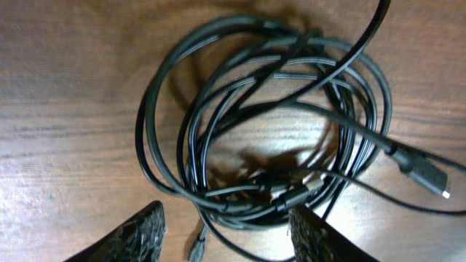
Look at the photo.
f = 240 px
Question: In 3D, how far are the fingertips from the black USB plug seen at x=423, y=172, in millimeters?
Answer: Approx. 90mm

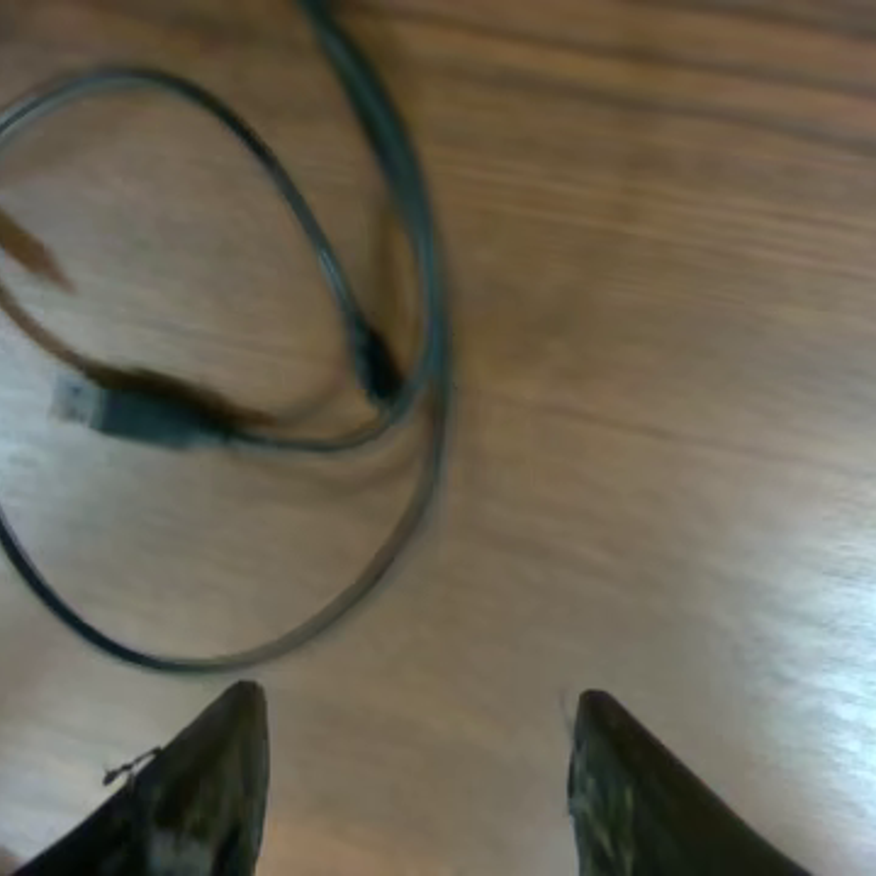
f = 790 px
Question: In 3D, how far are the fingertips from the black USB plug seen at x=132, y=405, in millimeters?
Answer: Approx. 152mm

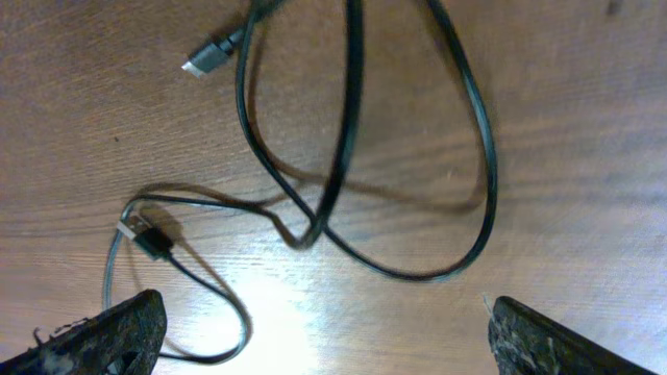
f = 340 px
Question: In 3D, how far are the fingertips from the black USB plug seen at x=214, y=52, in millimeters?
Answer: Approx. 111mm

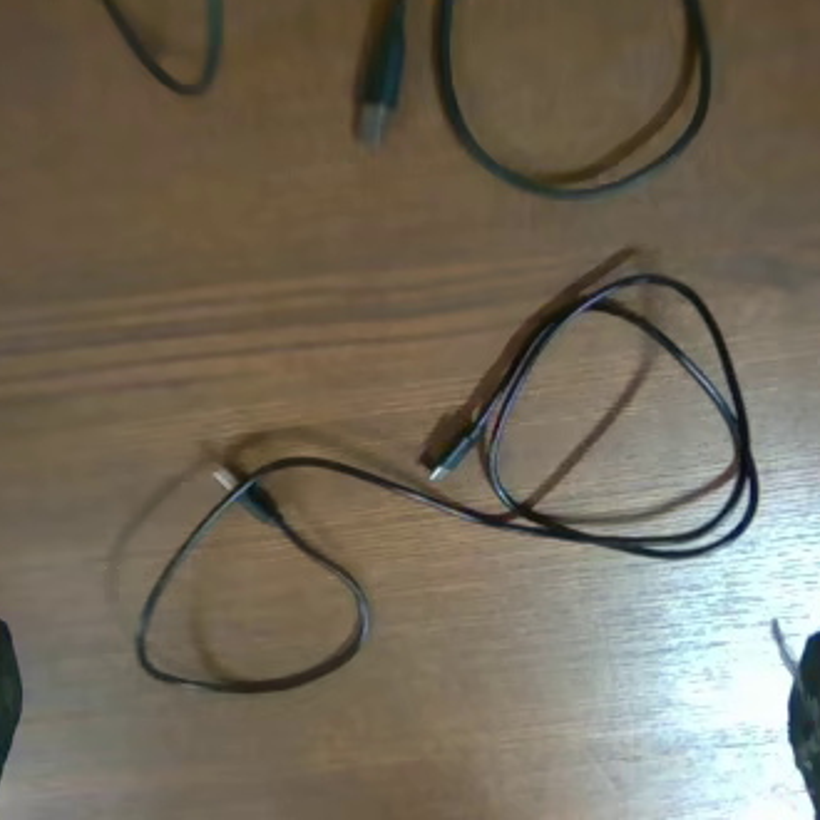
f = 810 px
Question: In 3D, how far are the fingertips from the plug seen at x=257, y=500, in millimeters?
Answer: Approx. 236mm

